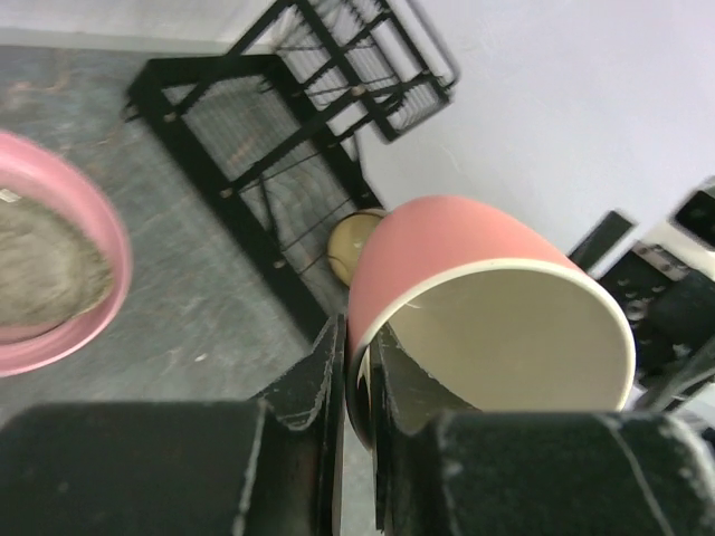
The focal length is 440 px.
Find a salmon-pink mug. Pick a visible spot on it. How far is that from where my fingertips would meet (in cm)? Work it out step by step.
Where the fingertips would meet: pixel (359, 324), depth ≈ 14.9 cm
Salmon-pink mug: pixel (485, 304), depth ≈ 19.6 cm
Ahead = object depth - fingertip depth = 19.6 - 14.9 = 4.7 cm
Right of the fingertips ≈ 5.6 cm
Down from the fingertips ≈ -0.3 cm
Total distance = √(ahead² + right² + down²) = √(4.7² + 5.6² + (-0.3)²) = 7.3 cm
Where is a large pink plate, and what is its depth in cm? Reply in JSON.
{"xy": [36, 173], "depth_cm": 36.4}
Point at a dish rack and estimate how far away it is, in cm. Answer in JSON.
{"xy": [259, 128], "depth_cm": 66.3}
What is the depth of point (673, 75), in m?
0.65
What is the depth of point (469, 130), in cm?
78.0
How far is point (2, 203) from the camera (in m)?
0.34
